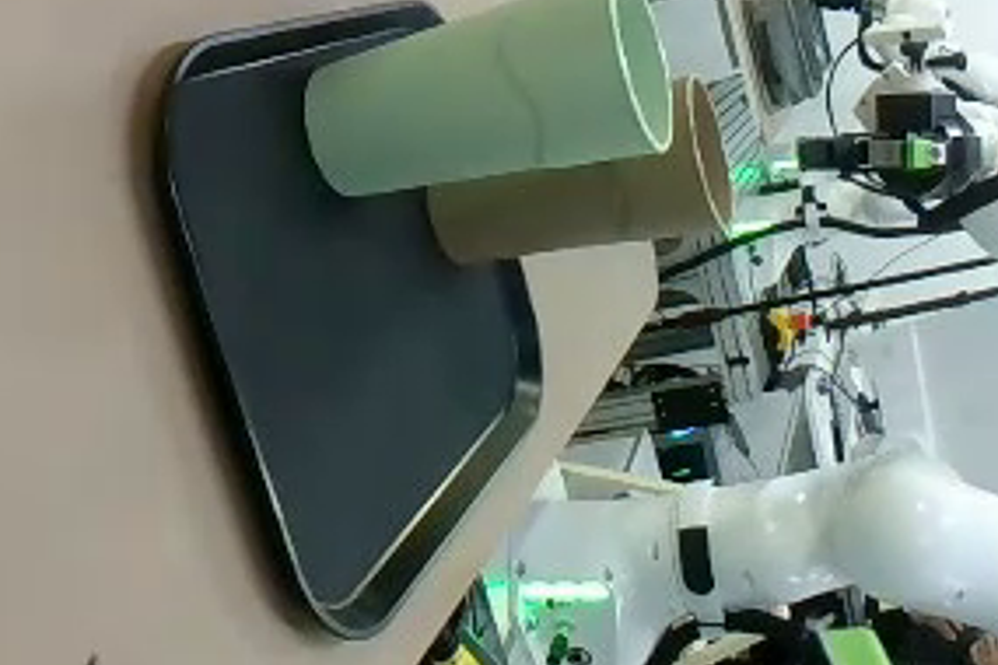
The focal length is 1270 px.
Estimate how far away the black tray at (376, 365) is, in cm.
60.9
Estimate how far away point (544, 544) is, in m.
1.074
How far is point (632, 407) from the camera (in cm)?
271.4
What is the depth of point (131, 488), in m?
0.424
